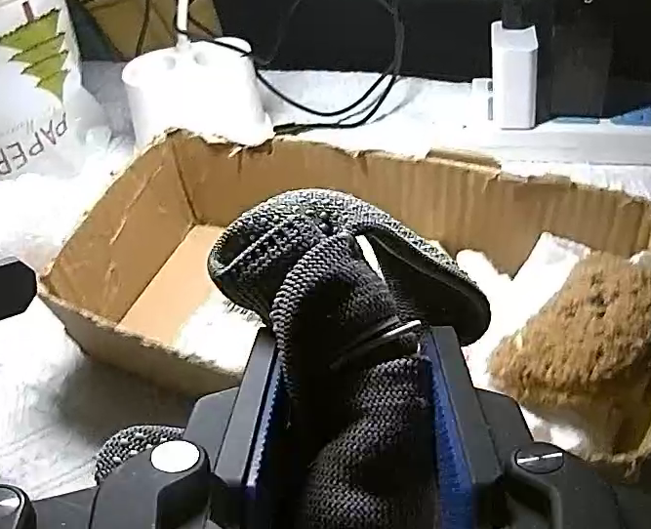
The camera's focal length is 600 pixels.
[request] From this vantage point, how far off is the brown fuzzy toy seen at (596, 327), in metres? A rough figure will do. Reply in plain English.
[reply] Looks like 0.19 meters.
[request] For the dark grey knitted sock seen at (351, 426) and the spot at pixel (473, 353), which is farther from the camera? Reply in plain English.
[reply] Farther: the spot at pixel (473, 353)
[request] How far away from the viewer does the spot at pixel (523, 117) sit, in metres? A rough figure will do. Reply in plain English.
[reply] It's 0.36 meters away.
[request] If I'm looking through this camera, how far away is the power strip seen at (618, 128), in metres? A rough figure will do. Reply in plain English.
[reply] It's roughly 0.35 meters from the lens.
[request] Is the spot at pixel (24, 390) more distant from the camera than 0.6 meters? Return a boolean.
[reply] False
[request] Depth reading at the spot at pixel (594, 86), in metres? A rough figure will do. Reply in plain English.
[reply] Looks like 0.34 meters.
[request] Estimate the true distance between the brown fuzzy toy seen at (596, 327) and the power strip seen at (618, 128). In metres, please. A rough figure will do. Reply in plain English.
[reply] They're about 0.22 meters apart.
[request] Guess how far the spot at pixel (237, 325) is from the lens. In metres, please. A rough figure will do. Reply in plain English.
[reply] It's 0.26 meters away.
